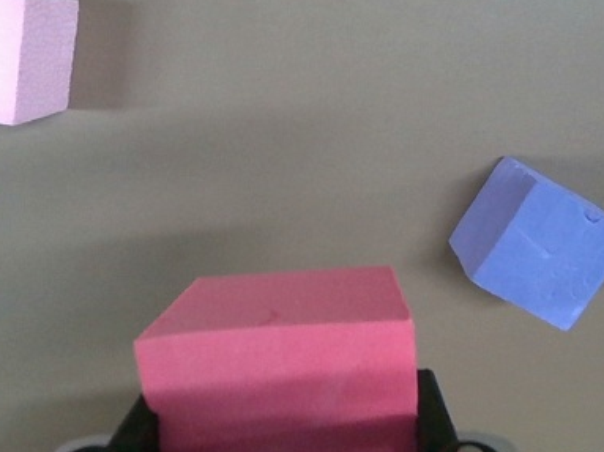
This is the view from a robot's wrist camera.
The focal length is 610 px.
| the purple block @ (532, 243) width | 3.0 inches |
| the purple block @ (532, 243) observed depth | 11.7 inches |
